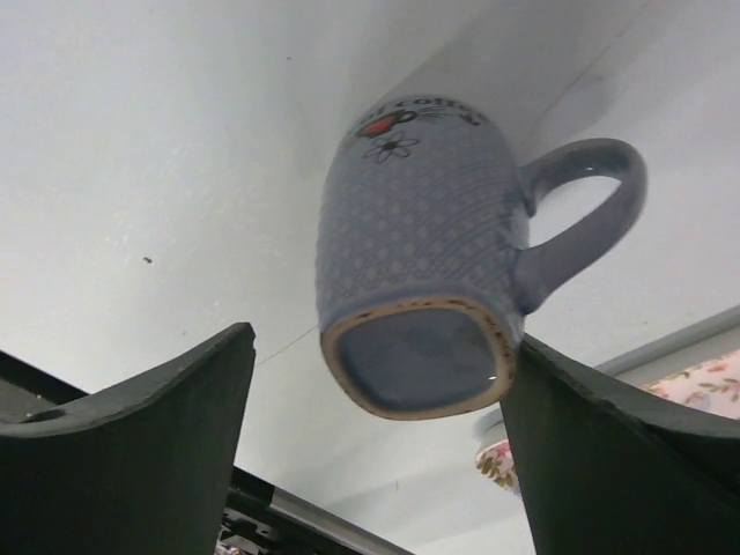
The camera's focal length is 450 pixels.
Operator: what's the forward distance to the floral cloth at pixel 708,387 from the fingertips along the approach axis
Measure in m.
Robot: 0.018 m
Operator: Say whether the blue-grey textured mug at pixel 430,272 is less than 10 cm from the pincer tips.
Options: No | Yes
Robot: Yes
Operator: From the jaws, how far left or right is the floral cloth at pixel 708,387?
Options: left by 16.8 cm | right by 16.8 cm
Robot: right by 16.8 cm
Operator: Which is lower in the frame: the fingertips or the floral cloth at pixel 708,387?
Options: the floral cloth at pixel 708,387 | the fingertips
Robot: the floral cloth at pixel 708,387
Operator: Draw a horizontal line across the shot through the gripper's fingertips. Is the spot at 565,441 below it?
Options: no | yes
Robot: yes
